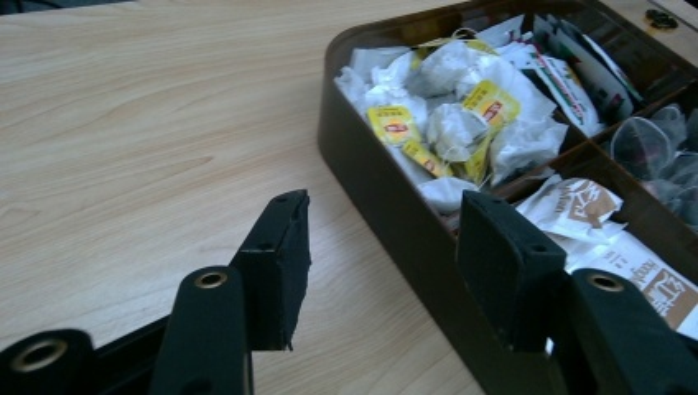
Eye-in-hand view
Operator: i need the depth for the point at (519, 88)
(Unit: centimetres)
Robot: Close to 22.2 cm.
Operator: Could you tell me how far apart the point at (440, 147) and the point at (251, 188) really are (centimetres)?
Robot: It comes to 11.3 cm.
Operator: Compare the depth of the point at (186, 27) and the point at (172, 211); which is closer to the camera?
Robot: The point at (172, 211), I think.
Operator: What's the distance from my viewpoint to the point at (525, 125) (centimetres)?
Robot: The depth is 20.9 cm.
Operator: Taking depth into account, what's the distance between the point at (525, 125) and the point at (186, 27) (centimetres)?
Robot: I'd say 26.1 cm.
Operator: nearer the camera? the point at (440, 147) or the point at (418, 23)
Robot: The point at (440, 147).
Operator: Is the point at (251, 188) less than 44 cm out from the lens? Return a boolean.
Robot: true
